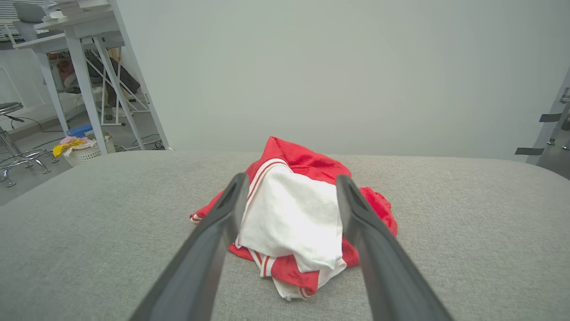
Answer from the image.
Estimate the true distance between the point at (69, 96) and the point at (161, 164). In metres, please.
about 2.950 m
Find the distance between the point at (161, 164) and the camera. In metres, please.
about 0.475 m
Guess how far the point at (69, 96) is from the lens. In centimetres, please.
about 235.8 cm
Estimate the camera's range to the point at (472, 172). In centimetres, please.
about 36.3 cm
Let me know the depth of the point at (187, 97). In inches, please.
about 29.4 in
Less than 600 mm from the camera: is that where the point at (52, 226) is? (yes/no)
yes
